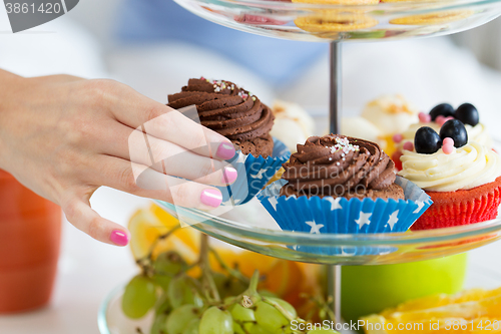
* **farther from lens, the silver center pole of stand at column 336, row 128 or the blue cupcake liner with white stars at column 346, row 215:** silver center pole of stand
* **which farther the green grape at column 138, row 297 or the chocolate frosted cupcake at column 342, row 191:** green grape
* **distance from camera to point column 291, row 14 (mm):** 290
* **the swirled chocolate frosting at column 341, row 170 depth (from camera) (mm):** 312
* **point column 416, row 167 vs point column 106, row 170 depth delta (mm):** 47
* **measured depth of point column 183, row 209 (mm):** 292
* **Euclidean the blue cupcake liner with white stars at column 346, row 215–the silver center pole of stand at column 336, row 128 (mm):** 84
